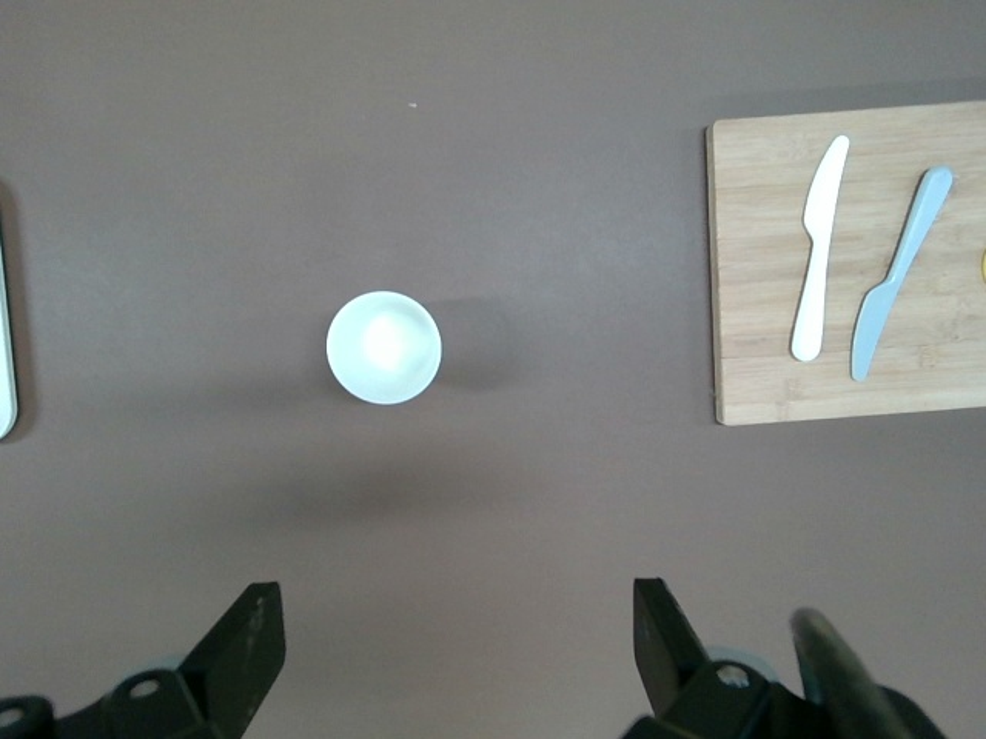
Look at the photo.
What planar move lines the claw up with the white cup at (385, 339), no forward motion?
(A) left by 7 centimeters and up by 5 centimeters
(B) right by 7 centimeters and down by 5 centimeters
(C) right by 7 centimeters and up by 5 centimeters
(D) left by 7 centimeters and down by 5 centimeters
Answer:
A
how much further forward from the fingertips to the white cup at (385, 339)
(A) 28 centimeters
(B) 61 centimeters
Answer:
A
